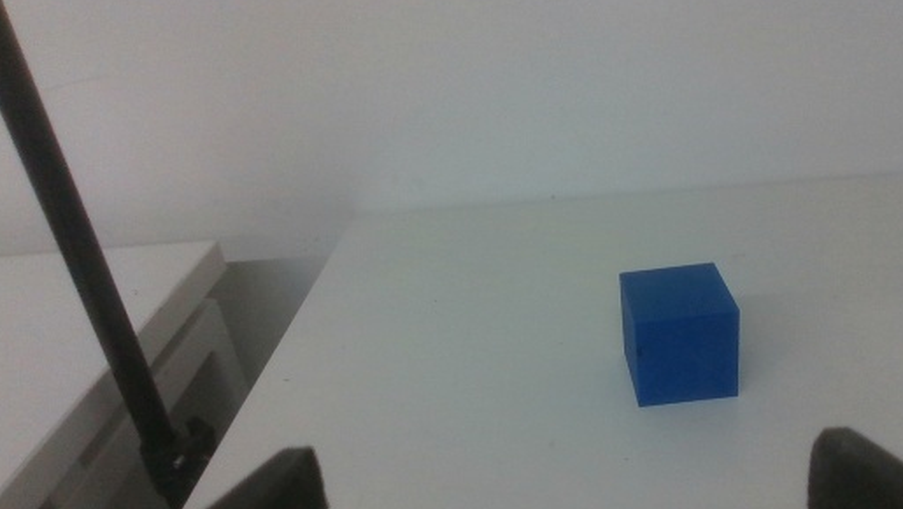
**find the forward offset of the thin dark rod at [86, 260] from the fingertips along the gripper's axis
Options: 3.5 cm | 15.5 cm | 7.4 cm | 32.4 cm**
32.4 cm

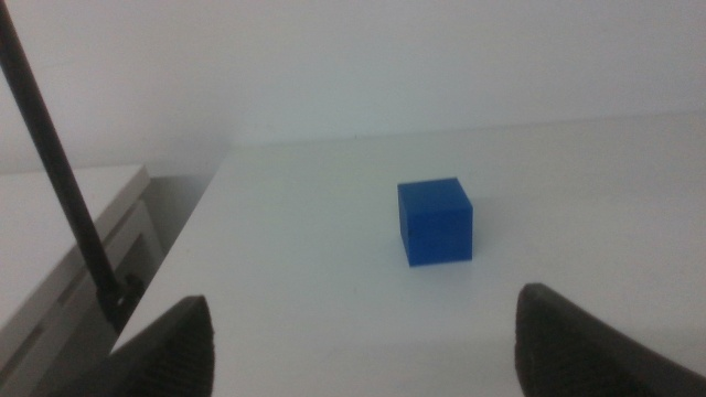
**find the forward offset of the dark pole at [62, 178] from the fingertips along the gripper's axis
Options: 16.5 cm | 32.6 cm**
32.6 cm

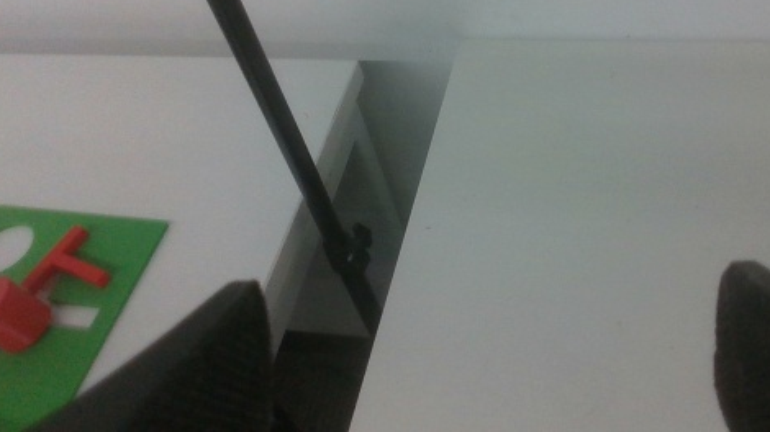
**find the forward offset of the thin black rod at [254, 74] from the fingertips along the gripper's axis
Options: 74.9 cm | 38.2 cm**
38.2 cm

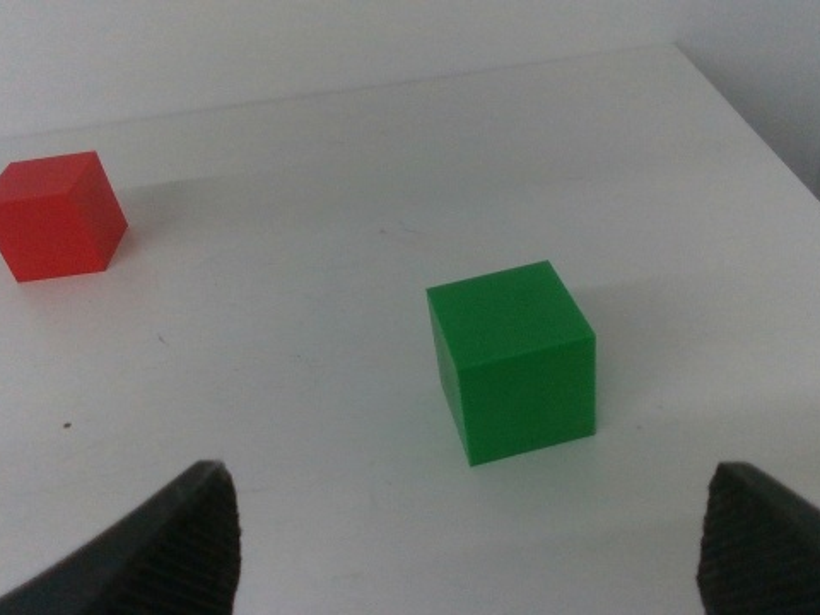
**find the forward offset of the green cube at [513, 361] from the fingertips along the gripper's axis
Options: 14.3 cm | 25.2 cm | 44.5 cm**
14.3 cm

